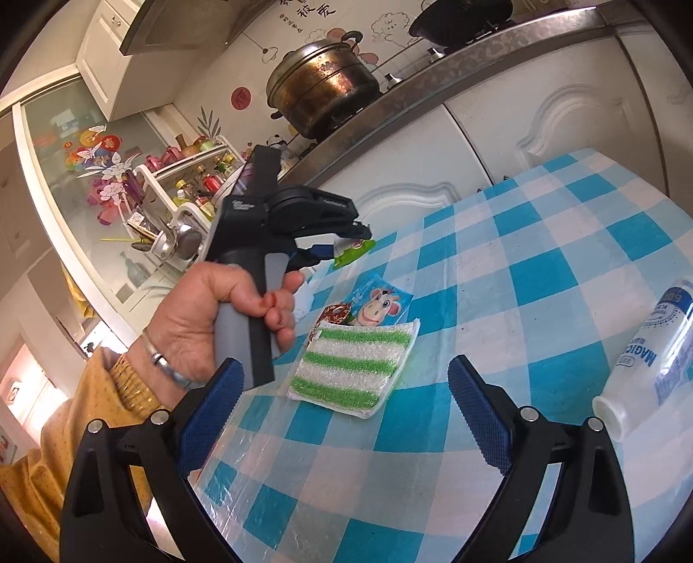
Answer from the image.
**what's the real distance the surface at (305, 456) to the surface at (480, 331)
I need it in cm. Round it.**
19 centimetres

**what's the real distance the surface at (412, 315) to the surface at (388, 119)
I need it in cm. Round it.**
29 centimetres

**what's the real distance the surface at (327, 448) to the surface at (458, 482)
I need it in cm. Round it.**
12 centimetres

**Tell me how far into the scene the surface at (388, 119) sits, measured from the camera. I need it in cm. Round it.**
34 centimetres

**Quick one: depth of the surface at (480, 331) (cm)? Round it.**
19 centimetres

